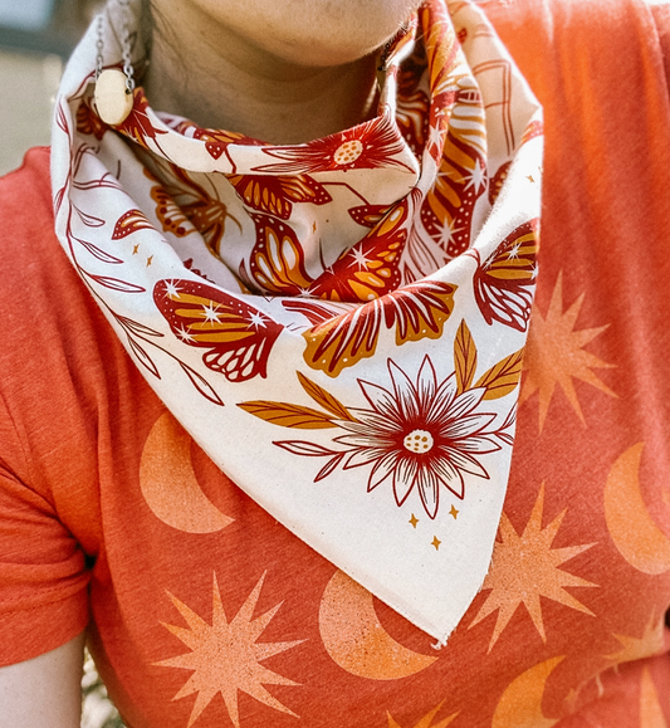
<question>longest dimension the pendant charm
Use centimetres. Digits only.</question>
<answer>2.8</answer>
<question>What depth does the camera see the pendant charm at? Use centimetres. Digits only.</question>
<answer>49.8</answer>
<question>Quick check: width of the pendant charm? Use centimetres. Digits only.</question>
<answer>1.8</answer>
